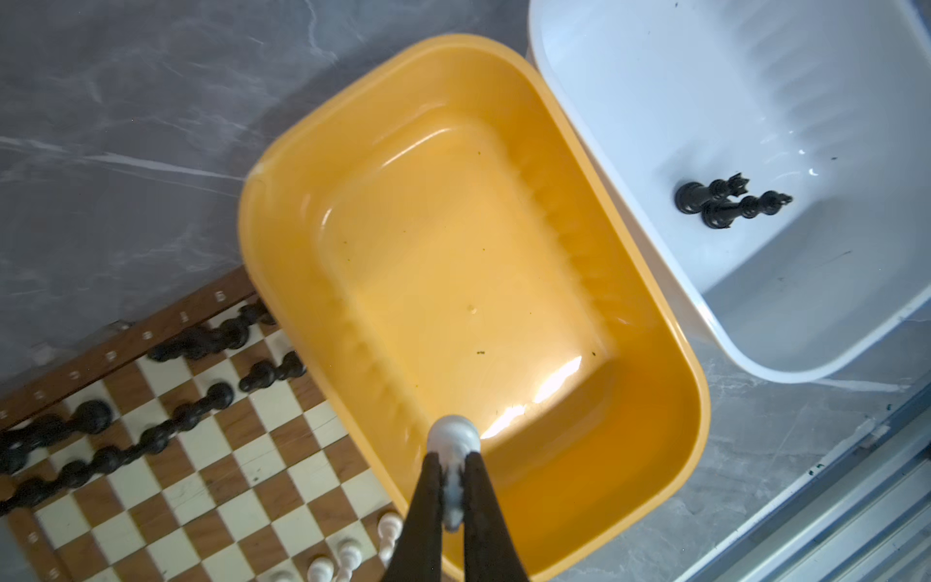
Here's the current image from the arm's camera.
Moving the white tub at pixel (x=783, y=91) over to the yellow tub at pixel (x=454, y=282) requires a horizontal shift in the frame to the left.
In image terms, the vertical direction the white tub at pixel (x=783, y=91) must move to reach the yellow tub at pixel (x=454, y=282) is down.
